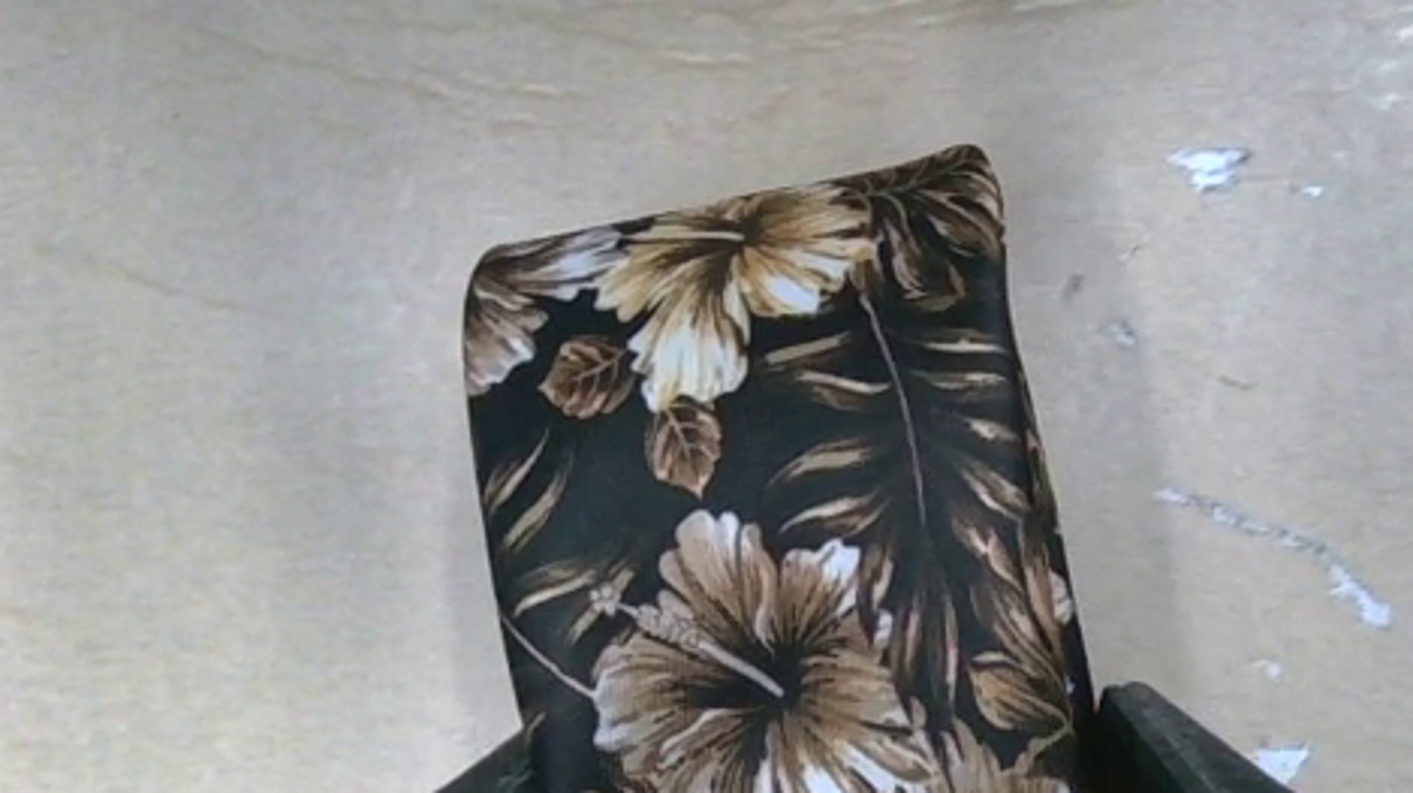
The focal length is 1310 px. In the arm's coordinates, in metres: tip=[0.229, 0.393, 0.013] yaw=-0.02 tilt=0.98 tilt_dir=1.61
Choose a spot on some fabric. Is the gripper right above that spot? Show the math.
Fabric: at (772, 532)
Going straight down, the gripper lands at: (860, 710)
Gap right in the picture ≈ -0.004 m
Gap up in the picture ≈ 0.016 m
Picture right, in the arm's axes = (cos(yaw), sin(yaw)) = (cos(-0.02), sin(-0.02)) = (1.000, -0.020)
Picture up, in the arm's axes = (-sin(yaw), cos(yaw)) = (0.020, 1.000)
Move = gap right × picture right + gap up × picture up = -0.004 × (1.000, -0.020) + 0.016 × (0.020, 1.000) = (-0.004, 0.016) m
Target = tip + move = (0.229, 0.393) + (-0.004, 0.016) = (0.225, 0.409) m
Distance to move = √((-0.004)² + 0.016²) = 0.016 m
Lined up (within 0.02 m)? 0.016 < 0.02, so yes
